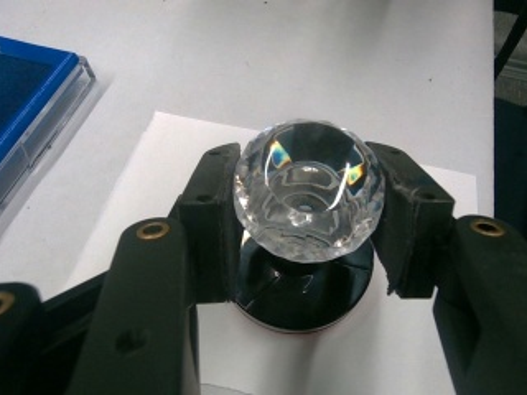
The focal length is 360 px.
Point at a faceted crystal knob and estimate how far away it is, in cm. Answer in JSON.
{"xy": [308, 176], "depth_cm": 8.1}
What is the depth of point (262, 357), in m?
0.119
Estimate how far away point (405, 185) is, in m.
0.080
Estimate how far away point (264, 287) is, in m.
0.105
